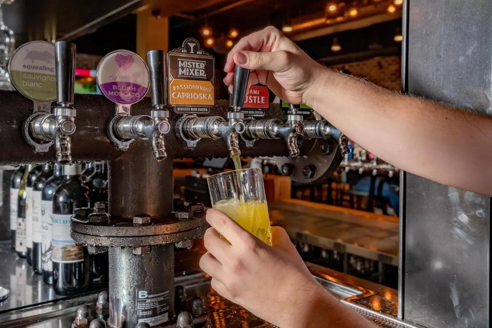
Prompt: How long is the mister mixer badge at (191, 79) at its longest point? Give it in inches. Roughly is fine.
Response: 5 in

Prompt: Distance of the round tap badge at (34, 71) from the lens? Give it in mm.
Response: 1070 mm

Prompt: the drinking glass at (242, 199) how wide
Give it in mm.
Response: 72 mm

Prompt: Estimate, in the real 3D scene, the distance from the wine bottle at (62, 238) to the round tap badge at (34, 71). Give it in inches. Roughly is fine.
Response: 16 in

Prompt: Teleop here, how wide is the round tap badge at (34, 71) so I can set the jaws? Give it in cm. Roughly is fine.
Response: 9 cm

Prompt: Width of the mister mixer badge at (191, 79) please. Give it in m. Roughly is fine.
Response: 0.07 m

